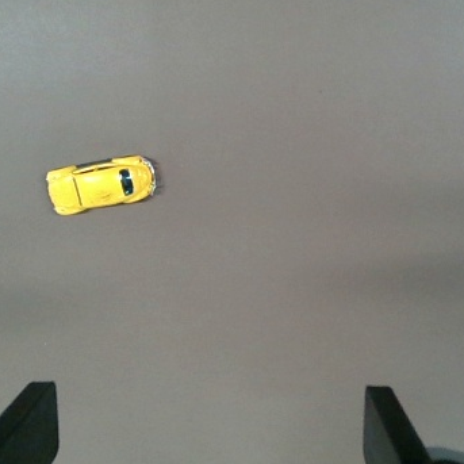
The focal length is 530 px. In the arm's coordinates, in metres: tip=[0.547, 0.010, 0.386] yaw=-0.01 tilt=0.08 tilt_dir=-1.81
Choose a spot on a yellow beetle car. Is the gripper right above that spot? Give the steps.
Yellow beetle car: pixel (118, 180)
Spot straight below the gripper: (242, 193)
Error right in the image ≈ -0.117 m
Error up in the image ≈ 0.020 m
Image right, in the arm's axes = (cos(yaw), sin(yaw)) = (cos(-0.01), sin(-0.01)) = (1.000, -0.010)
Image up, in the arm's axes = (-sin(yaw), cos(yaw)) = (0.010, 1.000)
Move = error right × image right + error up × image up = -0.117 × (1.000, -0.010) + 0.020 × (0.010, 1.000) = (-0.117, 0.021) m
Target = tip + move = (0.547, 0.010) + (-0.117, 0.021) = (0.430, 0.031) m
Distance to move = √((-0.117)² + 0.021²) = 0.119 m
Lined up (within 0.02 m)? 0.119 ≥ 0.02, so no
